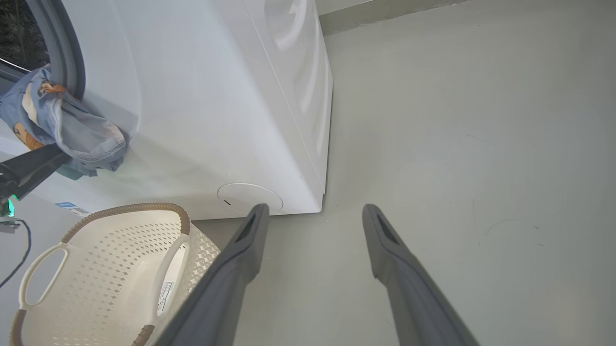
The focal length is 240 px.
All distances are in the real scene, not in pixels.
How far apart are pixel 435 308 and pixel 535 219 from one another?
1.218ft

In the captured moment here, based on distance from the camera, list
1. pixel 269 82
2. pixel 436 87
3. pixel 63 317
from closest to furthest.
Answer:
pixel 269 82, pixel 63 317, pixel 436 87

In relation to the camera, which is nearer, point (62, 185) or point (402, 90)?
point (62, 185)

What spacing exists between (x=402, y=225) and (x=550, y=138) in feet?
0.922

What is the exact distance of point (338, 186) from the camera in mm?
439

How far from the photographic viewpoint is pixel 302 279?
0.359 metres

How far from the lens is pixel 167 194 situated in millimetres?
391

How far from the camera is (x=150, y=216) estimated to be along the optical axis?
37.8 centimetres

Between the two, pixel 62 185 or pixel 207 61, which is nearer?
pixel 207 61

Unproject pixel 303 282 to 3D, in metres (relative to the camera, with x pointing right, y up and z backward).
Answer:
(-0.007, -0.170, -0.356)

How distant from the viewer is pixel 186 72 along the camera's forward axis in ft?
0.660

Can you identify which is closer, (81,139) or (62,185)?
(81,139)

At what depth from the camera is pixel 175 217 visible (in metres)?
0.358

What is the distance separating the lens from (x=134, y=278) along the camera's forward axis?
458 mm

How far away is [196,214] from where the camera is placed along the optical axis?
452mm

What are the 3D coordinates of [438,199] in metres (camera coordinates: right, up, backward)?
(0.202, -0.046, -0.366)

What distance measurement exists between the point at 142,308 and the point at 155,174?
0.268 m

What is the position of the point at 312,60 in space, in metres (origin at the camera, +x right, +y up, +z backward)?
(0.006, 0.195, -0.419)

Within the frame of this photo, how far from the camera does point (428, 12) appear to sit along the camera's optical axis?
2.300 feet

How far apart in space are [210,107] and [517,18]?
761mm

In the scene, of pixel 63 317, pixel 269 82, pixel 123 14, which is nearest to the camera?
pixel 123 14

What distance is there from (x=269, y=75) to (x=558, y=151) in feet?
1.453

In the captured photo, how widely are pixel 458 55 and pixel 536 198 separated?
385mm
